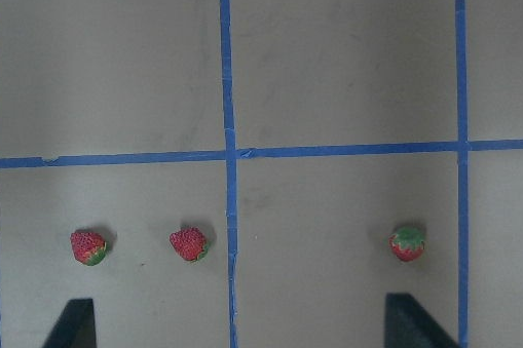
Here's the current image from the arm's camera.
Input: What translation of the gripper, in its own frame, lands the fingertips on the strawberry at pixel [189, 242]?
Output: 2.6 centimetres left; 7.4 centimetres down; 28.7 centimetres forward.
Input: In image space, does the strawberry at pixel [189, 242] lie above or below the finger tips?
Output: Above.
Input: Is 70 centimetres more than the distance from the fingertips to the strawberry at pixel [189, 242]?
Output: Yep.
